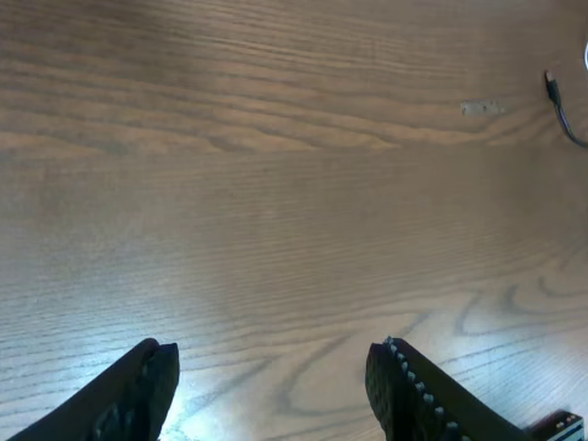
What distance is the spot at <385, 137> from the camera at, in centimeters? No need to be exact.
Approx. 41 cm.
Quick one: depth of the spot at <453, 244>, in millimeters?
Approx. 467 mm.
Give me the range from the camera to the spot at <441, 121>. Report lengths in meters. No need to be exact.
Approx. 0.45 m.
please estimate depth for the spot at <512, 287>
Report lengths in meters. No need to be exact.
Approx. 0.52 m.
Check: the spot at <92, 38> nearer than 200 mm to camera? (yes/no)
No.
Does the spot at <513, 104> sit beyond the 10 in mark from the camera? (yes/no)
Yes.
